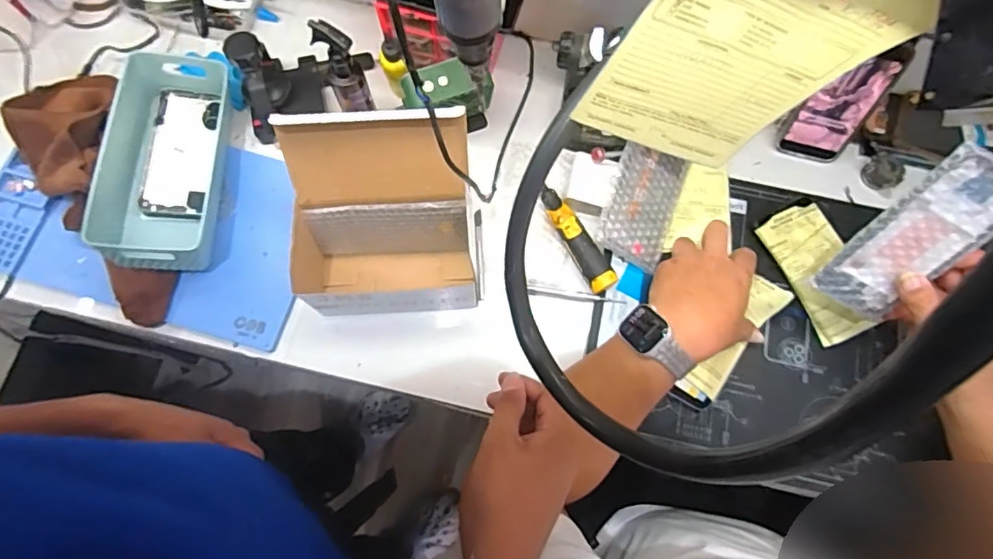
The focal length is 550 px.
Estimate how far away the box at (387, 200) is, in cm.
55.3
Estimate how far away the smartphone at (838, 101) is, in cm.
62.2
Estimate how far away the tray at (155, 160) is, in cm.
60.9
